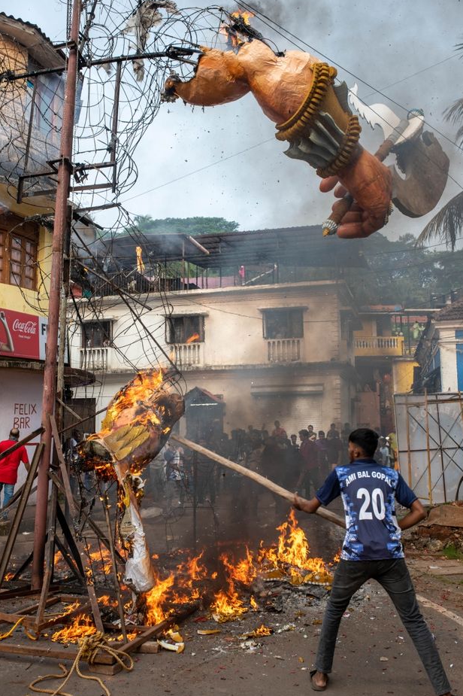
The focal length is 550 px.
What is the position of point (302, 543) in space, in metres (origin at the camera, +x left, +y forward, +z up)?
(-1.05, 8.18, -2.90)

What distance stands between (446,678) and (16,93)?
14.2 meters

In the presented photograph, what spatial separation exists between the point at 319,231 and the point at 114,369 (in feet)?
36.5

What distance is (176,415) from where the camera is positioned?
606 cm

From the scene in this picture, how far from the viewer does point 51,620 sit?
4.92m

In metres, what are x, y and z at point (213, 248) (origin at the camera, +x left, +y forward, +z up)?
(0.75, 23.33, 4.21)

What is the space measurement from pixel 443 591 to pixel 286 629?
8.15 feet

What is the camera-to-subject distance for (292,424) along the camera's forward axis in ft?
76.3

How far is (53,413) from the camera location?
228 inches

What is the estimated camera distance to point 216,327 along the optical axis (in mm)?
24401

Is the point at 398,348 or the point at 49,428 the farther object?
the point at 398,348

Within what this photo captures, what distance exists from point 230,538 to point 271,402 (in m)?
14.1

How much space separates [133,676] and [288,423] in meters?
19.3

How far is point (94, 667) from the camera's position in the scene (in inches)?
169

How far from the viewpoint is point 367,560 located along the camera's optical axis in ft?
12.6

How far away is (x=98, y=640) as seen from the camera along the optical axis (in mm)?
4475

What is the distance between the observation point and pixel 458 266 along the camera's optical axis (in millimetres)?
32565

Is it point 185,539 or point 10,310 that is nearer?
point 185,539

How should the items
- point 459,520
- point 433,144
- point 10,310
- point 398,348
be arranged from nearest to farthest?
point 433,144, point 459,520, point 10,310, point 398,348

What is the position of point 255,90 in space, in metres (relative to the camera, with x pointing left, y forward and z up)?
(-0.21, 4.68, 2.19)

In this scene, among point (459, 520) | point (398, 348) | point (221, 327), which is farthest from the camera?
point (398, 348)

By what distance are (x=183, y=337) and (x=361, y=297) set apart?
1259 cm

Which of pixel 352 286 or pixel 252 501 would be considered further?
pixel 352 286
